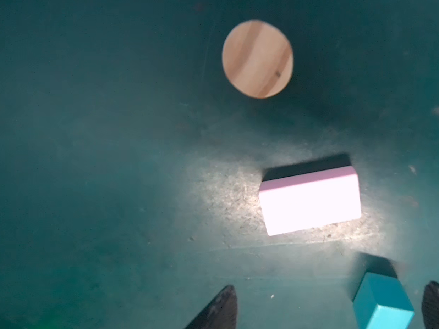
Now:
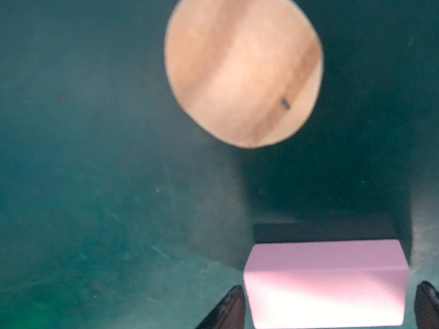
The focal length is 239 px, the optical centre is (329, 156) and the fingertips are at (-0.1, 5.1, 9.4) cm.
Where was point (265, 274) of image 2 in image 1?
[272, 192]
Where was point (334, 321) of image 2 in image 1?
[318, 216]
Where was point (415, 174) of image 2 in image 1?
[354, 121]
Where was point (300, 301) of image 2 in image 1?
[296, 204]
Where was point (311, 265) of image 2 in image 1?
[300, 180]
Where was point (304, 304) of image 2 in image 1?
[298, 206]
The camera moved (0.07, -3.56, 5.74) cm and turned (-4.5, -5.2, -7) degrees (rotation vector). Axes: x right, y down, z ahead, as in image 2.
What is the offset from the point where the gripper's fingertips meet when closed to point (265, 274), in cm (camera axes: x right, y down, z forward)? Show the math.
Match in image 1: (272, 192)
Lens distortion: small
With the camera's turn undone = (272, 192) rotated by (4.5, 5.2, 7) degrees = (292, 167)
Disparity in y = 167 - 274 = -107 px
Pixels from centre = 167 - 156 = 11 px
Depth = (focal length * move down - pixels from centre * move ahead) / disparity = (239 * (-3.56) - 11 * 5.74) / (-107) = (-850.84 - 63.14) / (-107) = -913.98 / (-107) = 8.5 cm
Right of the camera ~ -2.3 cm
Down from the camera ~ 3.9 cm
Offset = (right, down, depth) - fingertips = (-2.3, 3.9, 8.5) - (-0.1, 5.1, 9.4) = (-2.2, -1.2, -0.9) cm
Between the fingers? maybe
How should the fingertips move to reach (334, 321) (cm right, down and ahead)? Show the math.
Match in image 1: (318, 216)
Lens distortion: small
With the camera's turn undone = (318, 216) rotated by (4.5, 5.2, 7) degrees = (334, 196)
Disparity in y = 196 - 321 = -125 px
Pixels from centre = 196 - 156 = 40 px
Depth = (focal length * move down - pixels from centre * move ahead) / disparity = (239 * (-3.56) - 40 * 5.74) / (-125) = (-850.84 - 229.6) / (-125) = -1080.44 / (-125) = 8.6 cm
Right of the camera ~ 0.2 cm
Down from the camera ~ 5.5 cm
Offset = (right, down, depth) - fingertips = (0.2, 5.5, 8.6) - (-0.1, 5.1, 9.4) = (0.3, 0.4, -0.8) cm
Between the fingers? yes
